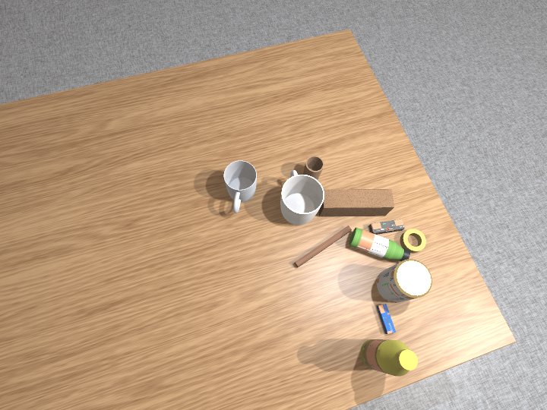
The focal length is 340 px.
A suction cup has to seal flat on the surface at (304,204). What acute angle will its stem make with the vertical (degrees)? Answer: approximately 0 degrees
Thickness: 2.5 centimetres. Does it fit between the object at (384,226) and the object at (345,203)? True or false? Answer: false
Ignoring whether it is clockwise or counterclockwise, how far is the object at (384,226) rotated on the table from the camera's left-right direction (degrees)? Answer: approximately 10 degrees
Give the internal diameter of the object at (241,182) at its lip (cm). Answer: approximately 6.9 centimetres
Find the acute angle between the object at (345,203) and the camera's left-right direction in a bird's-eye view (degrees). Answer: approximately 1 degree
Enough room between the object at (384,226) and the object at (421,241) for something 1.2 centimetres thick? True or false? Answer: false
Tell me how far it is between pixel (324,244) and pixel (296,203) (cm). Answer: approximately 12.0 centimetres
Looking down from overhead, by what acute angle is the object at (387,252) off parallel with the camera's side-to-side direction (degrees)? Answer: approximately 21 degrees
